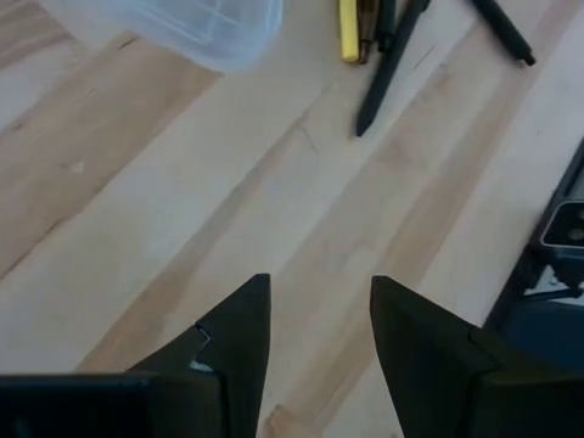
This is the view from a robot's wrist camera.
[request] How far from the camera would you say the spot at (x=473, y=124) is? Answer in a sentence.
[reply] The spot at (x=473, y=124) has a depth from the camera of 275 millimetres.
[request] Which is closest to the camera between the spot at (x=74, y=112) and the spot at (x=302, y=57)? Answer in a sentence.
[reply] Looking at the spot at (x=74, y=112) and the spot at (x=302, y=57), the camera sits closer to the spot at (x=74, y=112).
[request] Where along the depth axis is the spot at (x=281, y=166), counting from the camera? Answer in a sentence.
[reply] The range from the camera to the spot at (x=281, y=166) is 212 millimetres.
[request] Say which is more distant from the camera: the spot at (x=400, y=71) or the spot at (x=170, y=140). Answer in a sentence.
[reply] In this photo, of the spot at (x=400, y=71) and the spot at (x=170, y=140), the more distant one is the spot at (x=400, y=71).
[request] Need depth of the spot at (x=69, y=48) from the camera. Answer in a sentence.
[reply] The spot at (x=69, y=48) is at a depth of 171 millimetres.
